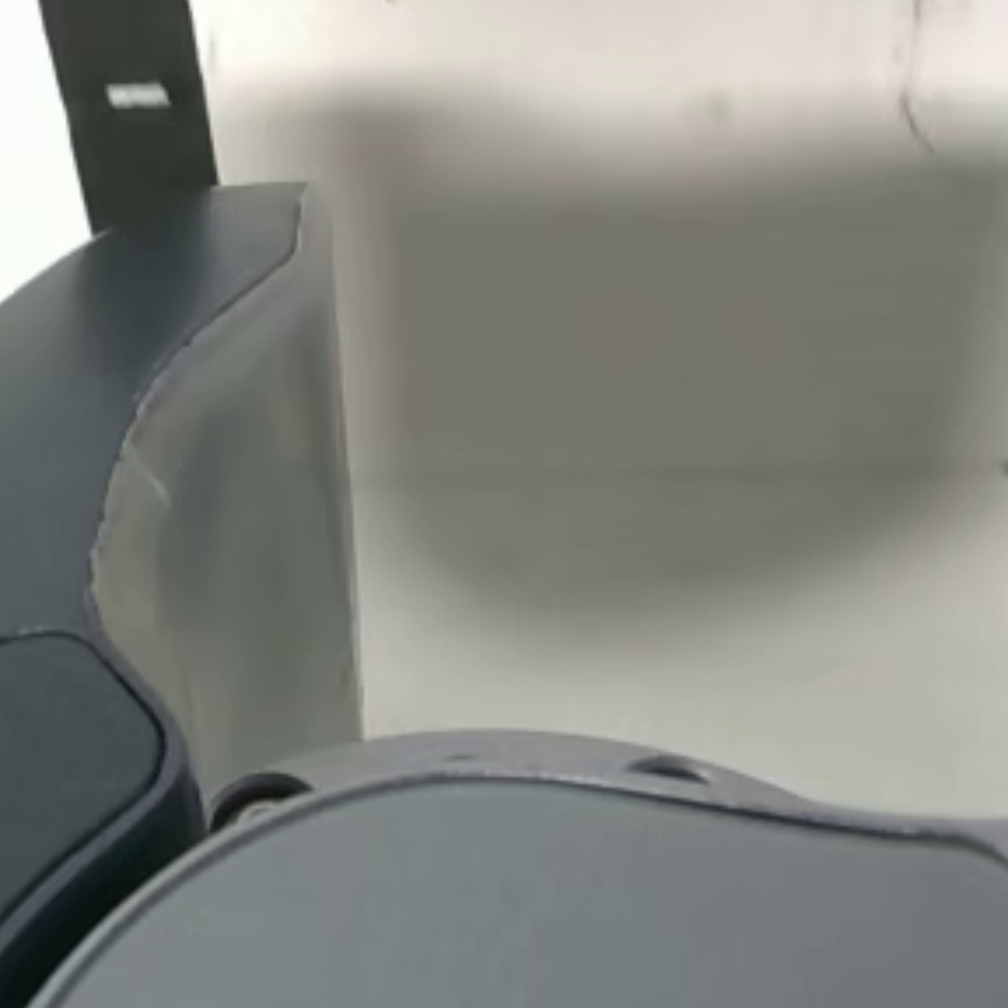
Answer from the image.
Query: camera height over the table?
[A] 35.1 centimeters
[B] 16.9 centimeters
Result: B
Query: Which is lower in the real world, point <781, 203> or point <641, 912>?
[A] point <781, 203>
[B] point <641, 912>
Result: A
